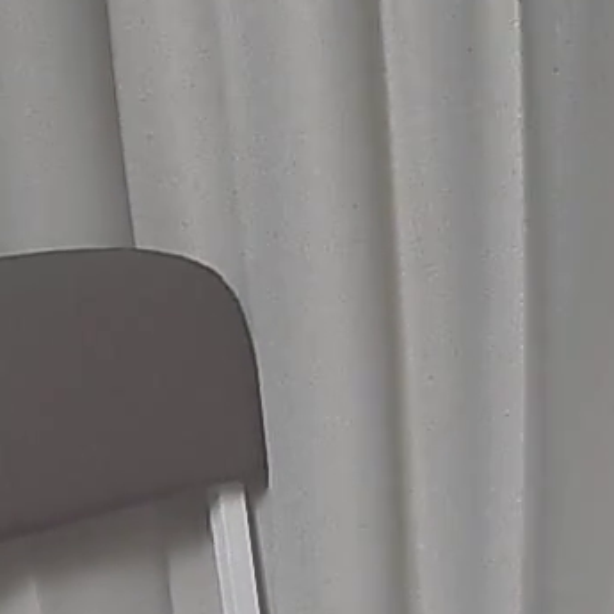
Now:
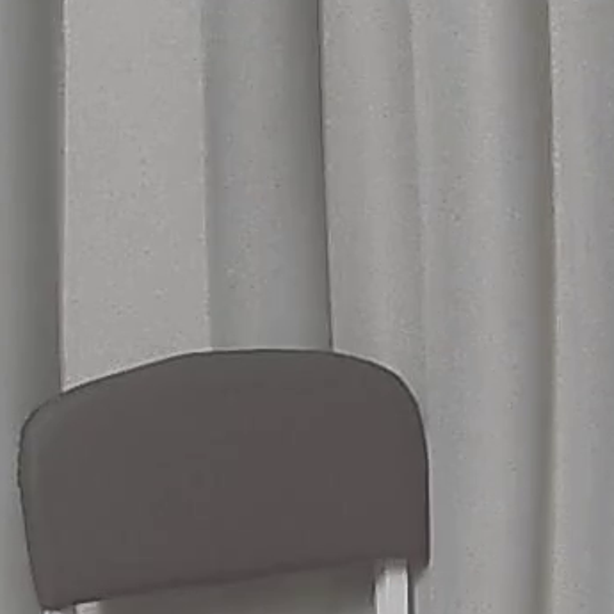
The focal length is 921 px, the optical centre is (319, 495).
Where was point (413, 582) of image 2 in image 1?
[254, 506]
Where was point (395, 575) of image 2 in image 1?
[233, 500]
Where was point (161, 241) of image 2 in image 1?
out of view
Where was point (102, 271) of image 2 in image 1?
out of view
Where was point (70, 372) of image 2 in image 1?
out of view
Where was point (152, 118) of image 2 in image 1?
out of view
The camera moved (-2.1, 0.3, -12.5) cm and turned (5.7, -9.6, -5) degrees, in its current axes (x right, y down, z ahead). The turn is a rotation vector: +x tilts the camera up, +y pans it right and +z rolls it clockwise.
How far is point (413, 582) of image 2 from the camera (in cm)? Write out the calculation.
Same point in image 1: (254, 506)
Lens distortion: small
Without the rotation = (254, 506) rotated by (-5.7, 9.6, 5) degrees = (404, 599)
Disparity in y = 599 − 582 = 17 px
Pixels from centre = 599 − 495 = 104 px
Depth = (focal length × move down − pixels from centre × move ahead) ÷ disparity = (921 × 0.3 − 104 × (-12.5)) ÷ 17 = (276.3 − (-1300)) ÷ 17 = 1576.3 ÷ 17 = 92.7 cm
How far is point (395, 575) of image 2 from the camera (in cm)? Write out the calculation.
Same point in image 1: (233, 500)
Lens distortion: small
Without the rotation = (233, 500) rotated by (-5.7, 9.6, 5) degrees = (383, 591)
Disparity in y = 591 − 575 = 16 px
Pixels from centre = 591 − 495 = 96 px
Depth = (focal length × move down − pixels from centre × move ahead) ÷ disparity = (921 × 0.3 − 96 × (-12.5)) ÷ 16 = (276.3 − (-1200)) ÷ 16 = 1476.3 ÷ 16 = 92.3 cm
